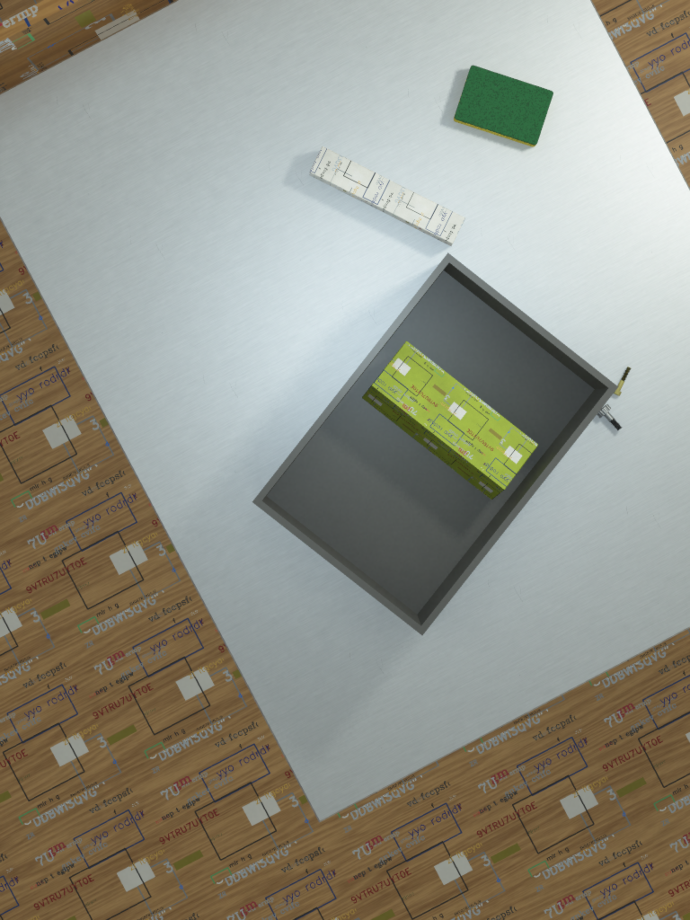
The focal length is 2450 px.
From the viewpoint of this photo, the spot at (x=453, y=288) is 3.10 m away.
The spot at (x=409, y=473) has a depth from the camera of 3.10 m.
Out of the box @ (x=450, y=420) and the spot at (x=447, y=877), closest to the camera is the box @ (x=450, y=420).
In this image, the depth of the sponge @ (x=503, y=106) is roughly 3.07 m.
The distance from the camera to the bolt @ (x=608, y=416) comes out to 3.09 m.
